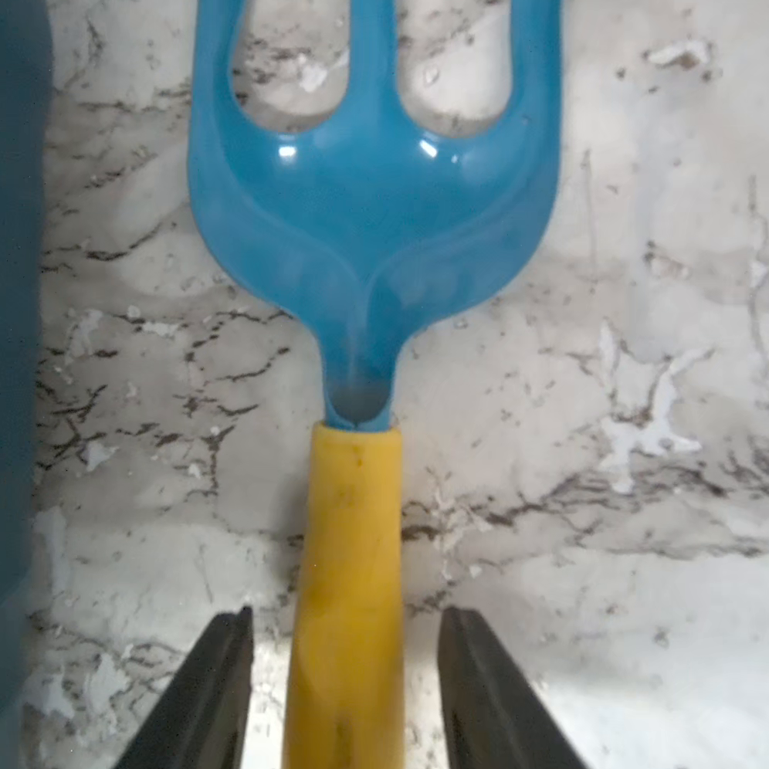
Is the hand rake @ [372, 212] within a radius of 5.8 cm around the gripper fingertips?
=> no
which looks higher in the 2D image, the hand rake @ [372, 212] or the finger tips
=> the hand rake @ [372, 212]
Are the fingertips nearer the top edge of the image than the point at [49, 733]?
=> yes
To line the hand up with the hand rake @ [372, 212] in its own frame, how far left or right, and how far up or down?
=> right: 0.7 cm, then up: 6.6 cm
